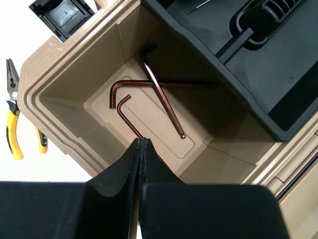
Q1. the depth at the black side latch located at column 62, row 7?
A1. 9.6 inches

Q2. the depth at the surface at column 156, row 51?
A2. 14.9 inches

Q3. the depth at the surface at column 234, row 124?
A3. 13.9 inches

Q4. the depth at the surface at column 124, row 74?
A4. 14.8 inches

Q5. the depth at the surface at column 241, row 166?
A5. 10.0 inches

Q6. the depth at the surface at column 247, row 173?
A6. 9.3 inches

